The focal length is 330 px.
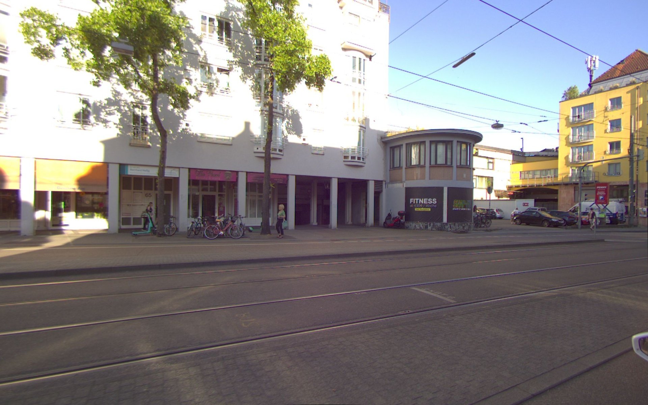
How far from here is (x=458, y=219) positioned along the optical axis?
2293cm

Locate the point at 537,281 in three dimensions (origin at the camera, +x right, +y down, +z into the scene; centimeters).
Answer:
(451, 157, 710)

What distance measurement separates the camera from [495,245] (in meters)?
13.5

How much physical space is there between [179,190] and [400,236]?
484 inches

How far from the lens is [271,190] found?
24.3 m

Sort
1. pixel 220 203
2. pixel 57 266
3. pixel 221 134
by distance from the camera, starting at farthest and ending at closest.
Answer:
1. pixel 220 203
2. pixel 221 134
3. pixel 57 266

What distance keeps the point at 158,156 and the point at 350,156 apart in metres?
13.1

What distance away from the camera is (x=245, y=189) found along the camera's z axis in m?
23.5

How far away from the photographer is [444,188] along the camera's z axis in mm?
22820

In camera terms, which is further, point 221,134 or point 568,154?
point 568,154

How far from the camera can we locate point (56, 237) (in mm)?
14176

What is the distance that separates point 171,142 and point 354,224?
12.9m

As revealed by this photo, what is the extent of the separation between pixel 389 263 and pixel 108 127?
51.6 feet

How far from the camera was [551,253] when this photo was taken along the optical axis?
37.7 ft

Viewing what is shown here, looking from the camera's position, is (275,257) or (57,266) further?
(275,257)

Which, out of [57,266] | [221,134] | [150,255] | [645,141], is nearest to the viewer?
[57,266]

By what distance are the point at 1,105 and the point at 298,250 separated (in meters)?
15.0

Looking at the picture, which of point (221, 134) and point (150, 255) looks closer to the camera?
point (150, 255)

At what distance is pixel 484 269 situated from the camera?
8.28 meters

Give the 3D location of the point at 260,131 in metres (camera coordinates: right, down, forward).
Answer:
(-4.10, -4.39, 20.55)

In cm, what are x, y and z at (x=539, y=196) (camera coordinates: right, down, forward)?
(3940, -157, 6137)

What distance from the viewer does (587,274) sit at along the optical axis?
801 centimetres

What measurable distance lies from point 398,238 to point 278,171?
9384mm
